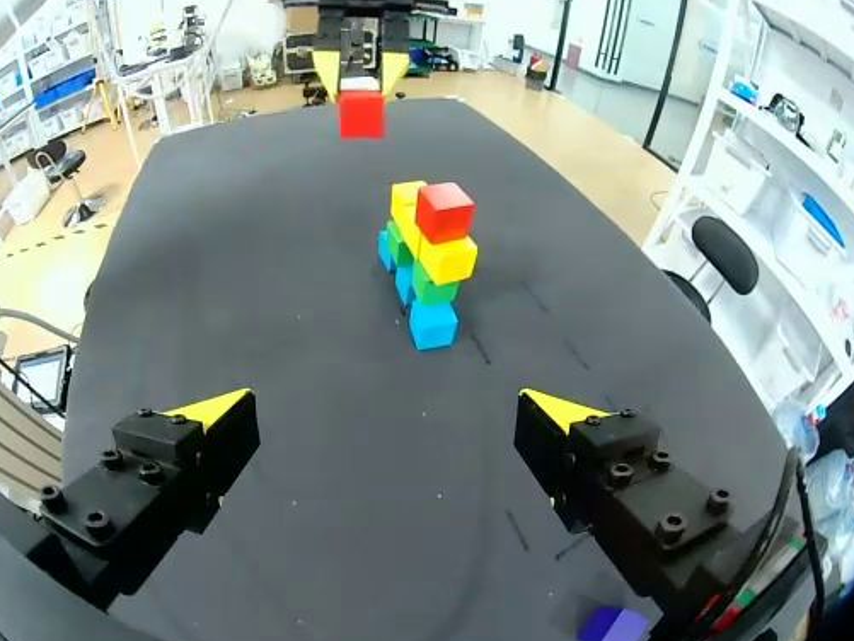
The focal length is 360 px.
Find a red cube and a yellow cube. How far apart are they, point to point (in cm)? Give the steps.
Red cube: at (444, 208), depth ≈ 23.1 cm
Yellow cube: at (447, 263), depth ≈ 25.0 cm
Offset across the image ≈ 3.5 cm
Depth offset = 25.0 - 23.1 = 1.9 cm
Total distance = sqrt(offset across the image^2 + depth offset^2) = sqrt(3.5^2 + 1.9^2) = 4.0 cm
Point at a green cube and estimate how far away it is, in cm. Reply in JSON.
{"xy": [428, 294], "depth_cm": 27.6}
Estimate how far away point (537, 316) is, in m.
0.323
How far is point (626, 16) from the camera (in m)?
2.730
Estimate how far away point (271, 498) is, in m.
0.193
